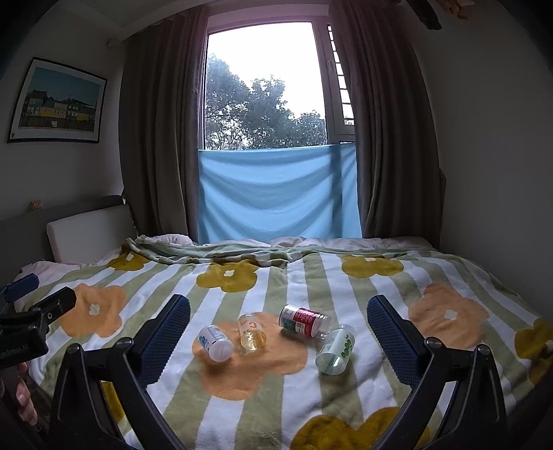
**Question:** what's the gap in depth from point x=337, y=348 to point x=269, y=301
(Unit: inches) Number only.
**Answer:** 10.1

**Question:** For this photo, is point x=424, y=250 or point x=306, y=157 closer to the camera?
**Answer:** point x=424, y=250

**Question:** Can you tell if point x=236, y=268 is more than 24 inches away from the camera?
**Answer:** Yes

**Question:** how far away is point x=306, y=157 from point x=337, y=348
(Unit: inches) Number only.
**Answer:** 43.9

